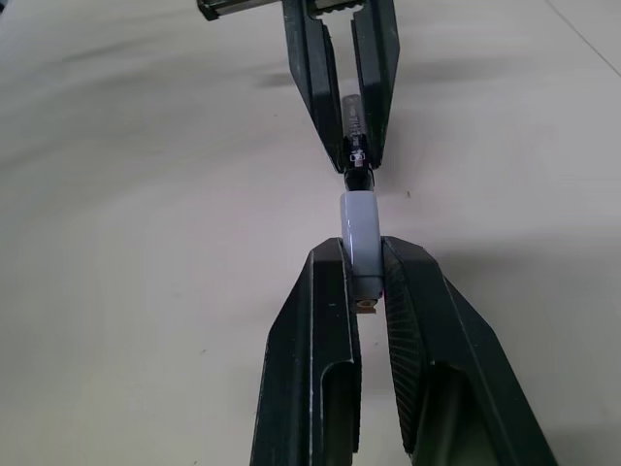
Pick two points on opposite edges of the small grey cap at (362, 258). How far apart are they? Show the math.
Actual size ≈ 2.8 cm
Opposite edges: (357, 190), (366, 302)
Size in the image = √((366 − 357)² + (302 − 190)²) = 112 px
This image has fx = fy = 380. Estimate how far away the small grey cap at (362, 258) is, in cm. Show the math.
Distance from the camera = focal length × actual size / size in the image = 380 × 2.8 / 112 = 9.5 cm
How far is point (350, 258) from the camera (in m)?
0.092
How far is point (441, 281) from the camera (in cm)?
7.2
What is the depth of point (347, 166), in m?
0.129
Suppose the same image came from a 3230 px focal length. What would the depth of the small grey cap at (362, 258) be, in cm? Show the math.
Distance from the camera = focal length × actual size / size in the image = 3230 × 2.8 / 112 = 80.8 cm
